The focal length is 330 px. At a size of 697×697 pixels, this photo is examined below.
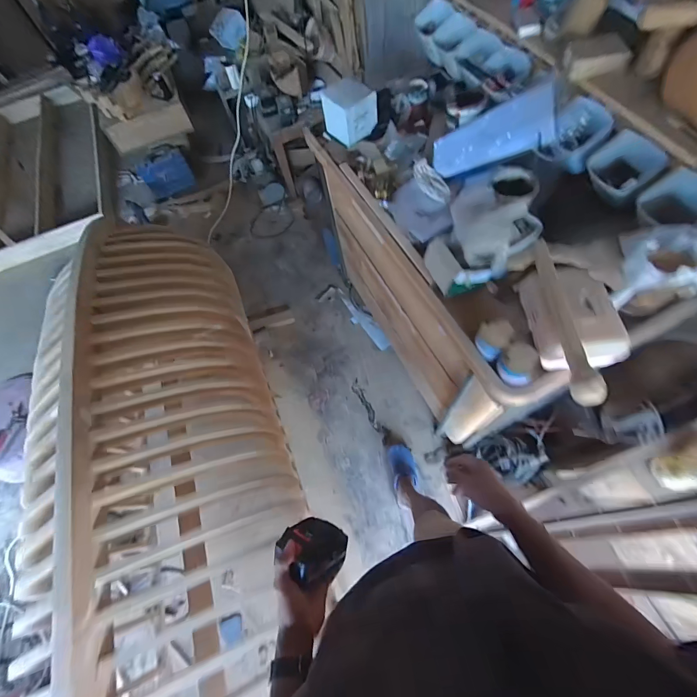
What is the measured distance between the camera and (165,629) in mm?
1204

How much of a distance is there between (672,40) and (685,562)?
1013mm

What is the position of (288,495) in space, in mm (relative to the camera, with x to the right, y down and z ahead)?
(-181, 441, 1000)

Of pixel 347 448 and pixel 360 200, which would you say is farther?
pixel 347 448

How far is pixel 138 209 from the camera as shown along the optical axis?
2039mm

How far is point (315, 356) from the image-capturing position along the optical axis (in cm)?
168.6

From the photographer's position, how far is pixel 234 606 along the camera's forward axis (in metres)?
1.242

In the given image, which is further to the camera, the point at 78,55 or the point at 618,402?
the point at 78,55

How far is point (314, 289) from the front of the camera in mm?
1824

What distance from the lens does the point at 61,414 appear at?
2.502 ft

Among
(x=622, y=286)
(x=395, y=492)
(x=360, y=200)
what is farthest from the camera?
(x=395, y=492)

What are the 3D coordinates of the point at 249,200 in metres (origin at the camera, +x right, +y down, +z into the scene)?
(-0.602, -0.906, 2.031)

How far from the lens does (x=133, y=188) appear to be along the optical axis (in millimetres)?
2295

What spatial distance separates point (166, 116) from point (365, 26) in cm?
120.6

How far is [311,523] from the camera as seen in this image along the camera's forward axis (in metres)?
0.562

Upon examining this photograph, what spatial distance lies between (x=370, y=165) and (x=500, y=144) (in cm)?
35.9

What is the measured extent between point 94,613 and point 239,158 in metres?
2.205

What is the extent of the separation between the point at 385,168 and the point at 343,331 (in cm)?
88.3

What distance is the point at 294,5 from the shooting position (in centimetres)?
182.3

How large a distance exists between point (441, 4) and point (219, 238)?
1.495 metres

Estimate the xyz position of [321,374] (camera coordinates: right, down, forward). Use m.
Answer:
(-0.134, 0.126, 1.634)

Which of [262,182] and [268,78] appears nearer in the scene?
[268,78]

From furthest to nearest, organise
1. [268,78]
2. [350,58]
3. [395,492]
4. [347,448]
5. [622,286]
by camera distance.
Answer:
[268,78]
[350,58]
[347,448]
[395,492]
[622,286]
